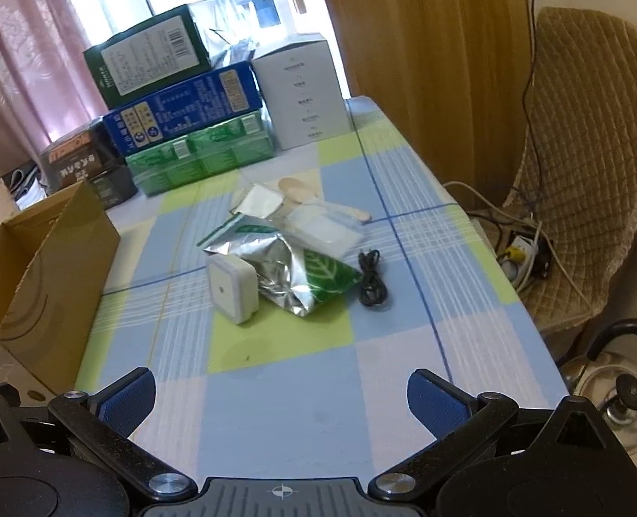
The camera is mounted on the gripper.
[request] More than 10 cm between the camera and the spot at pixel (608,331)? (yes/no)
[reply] yes
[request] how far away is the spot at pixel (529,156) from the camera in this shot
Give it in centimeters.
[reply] ~84 cm
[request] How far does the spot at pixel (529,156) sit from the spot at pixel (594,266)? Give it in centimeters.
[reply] ~33 cm
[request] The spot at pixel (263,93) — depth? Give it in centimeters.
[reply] ~61 cm
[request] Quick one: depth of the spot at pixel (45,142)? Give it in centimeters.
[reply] ~143 cm
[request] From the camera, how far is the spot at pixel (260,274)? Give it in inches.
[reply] ~16 in
